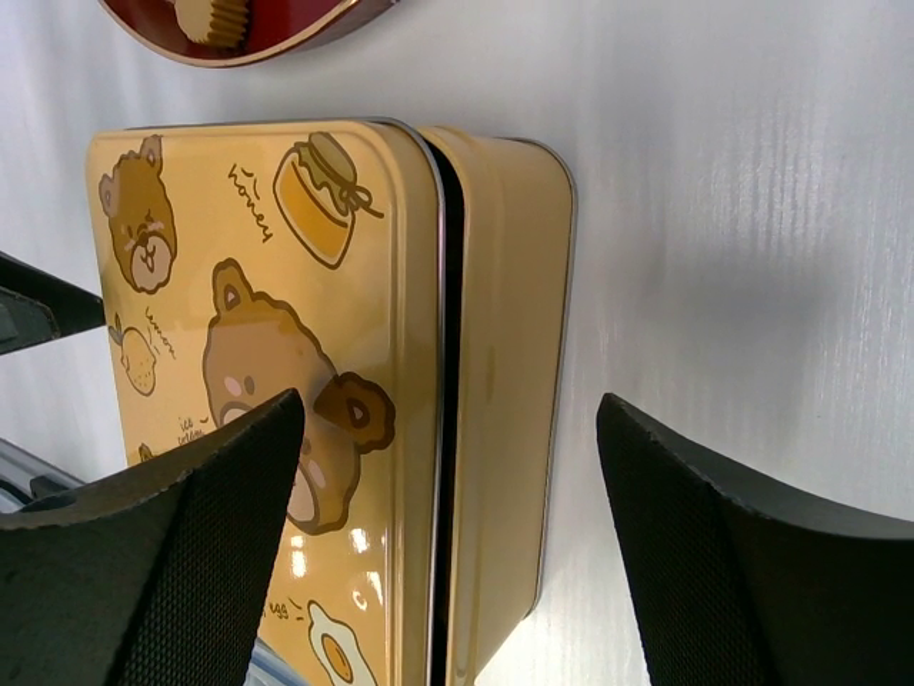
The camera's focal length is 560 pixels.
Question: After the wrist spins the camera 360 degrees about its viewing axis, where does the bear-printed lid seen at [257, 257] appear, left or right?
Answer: Left.

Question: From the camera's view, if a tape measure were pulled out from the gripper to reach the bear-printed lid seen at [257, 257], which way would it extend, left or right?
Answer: Left.

